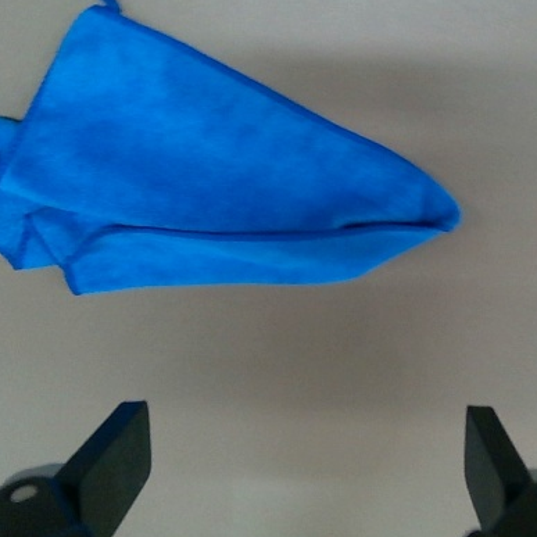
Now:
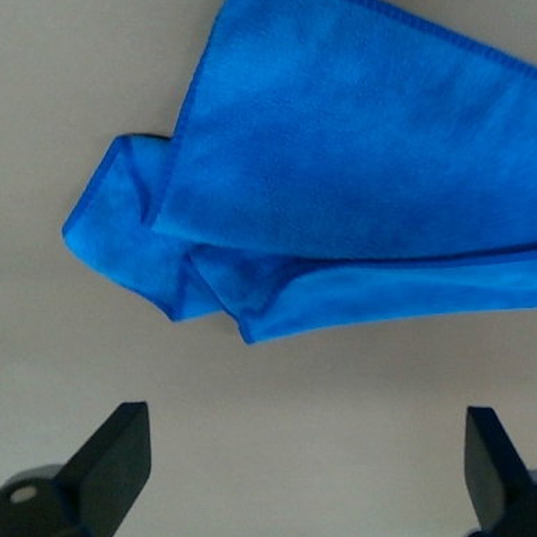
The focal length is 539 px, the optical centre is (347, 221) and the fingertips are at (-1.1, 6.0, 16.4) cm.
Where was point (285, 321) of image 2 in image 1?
[106, 277]
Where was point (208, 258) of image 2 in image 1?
[45, 218]
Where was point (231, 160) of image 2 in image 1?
[67, 143]
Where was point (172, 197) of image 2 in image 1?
[16, 164]
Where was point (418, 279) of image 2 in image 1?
[206, 251]
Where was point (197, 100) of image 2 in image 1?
[45, 95]
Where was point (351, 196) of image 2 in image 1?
[156, 180]
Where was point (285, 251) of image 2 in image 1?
[101, 216]
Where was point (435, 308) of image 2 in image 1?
[222, 278]
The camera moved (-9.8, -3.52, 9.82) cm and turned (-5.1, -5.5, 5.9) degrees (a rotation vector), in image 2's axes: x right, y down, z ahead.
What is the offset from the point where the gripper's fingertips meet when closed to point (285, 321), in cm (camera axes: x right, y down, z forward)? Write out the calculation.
Match in image 1: (106, 277)
Lens distortion: small
Without the rotation = (106, 277) rotated by (5.1, 5.5, -5.9) degrees = (171, 249)
Disparity in x = 171 − 285 = -114 px
Pixels from centre = 171 − 347 = -176 px
Depth = (focal length × move right − pixels from centre × move ahead) / disparity = (539 × (-9.8) − (-176) × 9.82) / (-114) = (-5282.2 − (-1728.32)) / (-114) = -3553.88 / (-114) = 31.2 cm
Right of the camera = (x − centre x) × depth / focal length = (285 − 347) × 31.2 / 539 = -3.6 cm
Down from the camera = (y − centre y) × depth / focal length = (321 − 221) × 31.2 / 539 = 5.8 cm
Offset = (right, down, depth) − fingertips = (-3.6, 5.8, 31.2) − (-1.1, 6.0, 16.4) = (-2.5, -0.2, 14.8) cm
Would closing now pinch that exact spot? no
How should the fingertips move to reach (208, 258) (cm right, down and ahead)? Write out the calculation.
Match in image 1: (45, 218)
Lens distortion: small
Without the rotation = (45, 218) rotated by (5.1, 5.5, -5.9) degrees = (108, 198)
Disparity in x = 108 − 208 = -100 px
Pixels from centre = 108 − 347 = -239 px
Depth = (focal length × move right − pixels from centre × move ahead) / disparity = (539 × (-9.8) − (-239) × 9.82) / (-100) = (-5282.2 − (-2346.98)) / (-100) = -2935.22 / (-100) = 29.4 cm
Right of the camera = (x − centre x) × depth / focal length = (208 − 347) × 29.4 / 539 = -7.6 cm
Down from the camera = (y − centre y) × depth / focal length = (258 − 221) × 29.4 / 539 = 2.0 cm
Offset = (right, down, depth) − fingertips = (-7.6, 2.0, 29.4) − (-1.1, 6.0, 16.4) = (-6.5, -4.0, 13.0) cm
Would closing now pinch that exact spot? no
